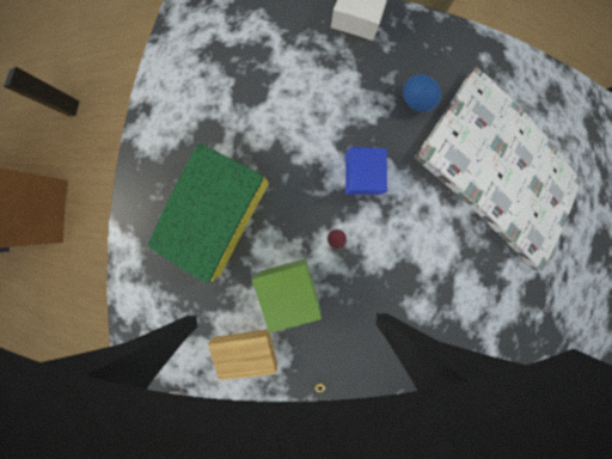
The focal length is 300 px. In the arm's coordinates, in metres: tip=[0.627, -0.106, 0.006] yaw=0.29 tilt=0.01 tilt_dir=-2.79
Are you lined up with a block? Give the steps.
Block: at (287, 295)
Going straight down, the gripper lands at: (291, 290)
Error right in the picture ≈ -0.003 m
Error up in the picture ≈ -0.004 m
Picture right, in the arm's axes = (cos(yaw), sin(yaw)) = (cos(0.29), sin(0.29)) = (0.958, 0.286)
Picture up, in the arm's axes = (-sin(yaw), cos(yaw)) = (-0.286, 0.958)
Move = error right × picture right + error up × picture up = -0.003 × (0.958, 0.286) + (-0.004) × (-0.286, 0.958) = (-0.002, -0.005) m
Goal = tip + move = (0.627, -0.106) + (-0.002, -0.005) = (0.625, -0.111) m
Distance to move = √((-0.002)² + (-0.005)²) = 0.005 m
Lined up (within 0.02 m)? 0.005 < 0.02, so yes
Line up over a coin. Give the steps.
Coin: at (336, 238)
Going straight down, the gripper lands at: (291, 290)
Error right in the picture ≈ 0.042 m
Error up in the picture ≈ 0.041 m
Picture right, in the arm's axes = (cos(yaw), sin(yaw)) = (cos(0.29), sin(0.29)) = (0.958, 0.286)
Picture up, in the arm's axes = (-sin(yaw), cos(yaw)) = (-0.286, 0.958)
Move = error right × picture right + error up × picture up = 0.042 × (0.958, 0.286) + 0.041 × (-0.286, 0.958) = (0.029, 0.051) m
Goal = tip + move = (0.627, -0.106) + (0.029, 0.051) = (0.656, -0.055) m
Distance to move = √(0.029² + 0.051²) = 0.059 m
Lined up before the move (within 0.02 m)? 0.059 ≥ 0.02, so no
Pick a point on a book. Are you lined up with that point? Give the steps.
Book: at (502, 167)
Going straight down, the gripper lands at: (291, 290)
Error right in the picture ≈ 0.229 m
Error up in the picture ≈ 0.114 m
Picture right, in the arm's axes = (cos(yaw), sin(yaw)) = (cos(0.29), sin(0.29)) = (0.958, 0.286)
Picture up, in the arm's axes = (-sin(yaw), cos(yaw)) = (-0.286, 0.958)
Move = error right × picture right + error up × picture up = 0.229 × (0.958, 0.286) + 0.114 × (-0.286, 0.958) = (0.187, 0.175) m
Goal = tip + move = (0.627, -0.106) + (0.187, 0.175) = (0.814, 0.069) m
Distance to move = √(0.187² + 0.175²) = 0.256 m
Lined up (within 0.02 m)? 0.256 ≥ 0.02, so no
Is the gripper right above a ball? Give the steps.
Ball: at (422, 92)
Going straight down, the gripper lands at: (291, 290)
Error right in the picture ≈ 0.127 m
Error up in the picture ≈ 0.181 m
Picture right, in the arm's axes = (cos(yaw), sin(yaw)) = (cos(0.29), sin(0.29)) = (0.958, 0.286)
Picture up, in the arm's axes = (-sin(yaw), cos(yaw)) = (-0.286, 0.958)
Move = error right × picture right + error up × picture up = 0.127 × (0.958, 0.286) + 0.181 × (-0.286, 0.958) = (0.070, 0.210) m
Goal = tip + move = (0.627, -0.106) + (0.070, 0.210) = (0.697, 0.104) m
Distance to move = √(0.070² + 0.210²) = 0.221 m
Lined up (within 0.02 m)? 0.221 ≥ 0.02, so no
